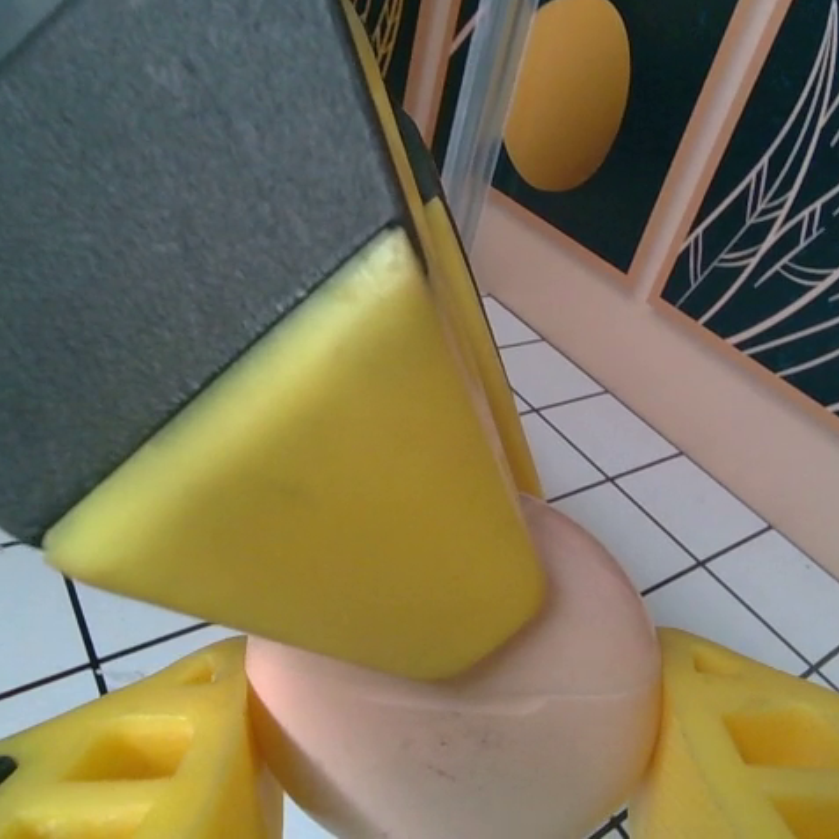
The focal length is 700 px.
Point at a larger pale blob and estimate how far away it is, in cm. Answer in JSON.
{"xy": [528, 746], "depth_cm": 6.8}
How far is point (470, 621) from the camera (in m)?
0.062
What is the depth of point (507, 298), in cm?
79.3
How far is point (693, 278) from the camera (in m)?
0.596
